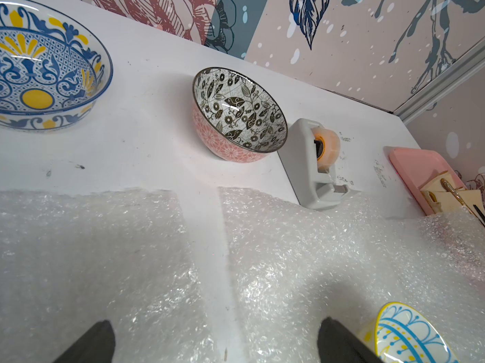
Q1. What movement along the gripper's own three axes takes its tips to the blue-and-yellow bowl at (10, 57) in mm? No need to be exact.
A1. left by 180 mm, up by 102 mm and forward by 170 mm

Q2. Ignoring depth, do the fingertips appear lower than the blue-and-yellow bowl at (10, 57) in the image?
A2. yes

